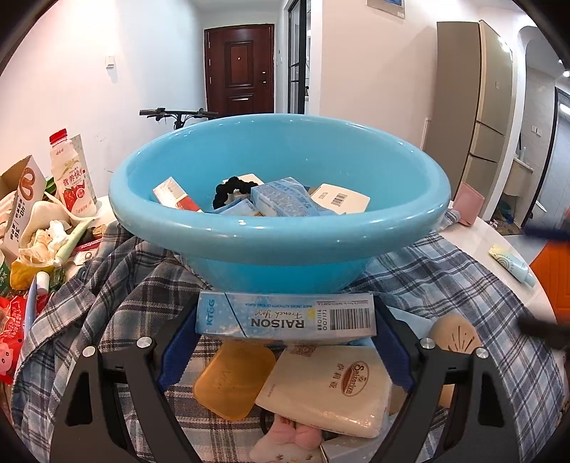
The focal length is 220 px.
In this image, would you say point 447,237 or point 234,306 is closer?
point 234,306

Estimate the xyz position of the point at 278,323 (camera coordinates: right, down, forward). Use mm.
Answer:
(-2, 37, 91)

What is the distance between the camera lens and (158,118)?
946mm

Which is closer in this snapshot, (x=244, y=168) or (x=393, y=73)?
(x=244, y=168)

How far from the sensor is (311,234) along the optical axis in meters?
0.07

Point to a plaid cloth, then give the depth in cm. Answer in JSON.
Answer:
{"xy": [107, 306], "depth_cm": 14.2}

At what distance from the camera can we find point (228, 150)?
282 mm

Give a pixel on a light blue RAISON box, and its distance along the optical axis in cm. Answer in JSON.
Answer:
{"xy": [285, 315], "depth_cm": 9.2}

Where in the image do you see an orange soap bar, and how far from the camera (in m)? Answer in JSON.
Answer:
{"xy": [233, 378], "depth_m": 0.119}

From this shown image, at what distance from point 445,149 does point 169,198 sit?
177.9 centimetres

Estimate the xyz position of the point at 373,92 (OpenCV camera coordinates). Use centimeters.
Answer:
(60.7, -99.1, 115.0)

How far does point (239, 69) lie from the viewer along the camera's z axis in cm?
282.6

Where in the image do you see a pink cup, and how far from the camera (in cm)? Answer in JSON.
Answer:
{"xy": [469, 208], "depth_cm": 28.0}

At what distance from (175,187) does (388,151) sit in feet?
0.75

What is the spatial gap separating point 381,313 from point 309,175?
0.833 feet

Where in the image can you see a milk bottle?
(71, 175)

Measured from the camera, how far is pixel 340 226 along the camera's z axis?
0.07 meters

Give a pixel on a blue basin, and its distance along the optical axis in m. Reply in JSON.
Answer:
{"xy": [278, 246], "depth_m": 0.072}

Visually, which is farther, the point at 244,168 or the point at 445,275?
the point at 244,168

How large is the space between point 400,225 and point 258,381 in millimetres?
123

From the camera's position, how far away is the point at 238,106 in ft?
10.67

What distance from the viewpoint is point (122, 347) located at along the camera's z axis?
122mm

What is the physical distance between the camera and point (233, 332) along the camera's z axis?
0.09 metres
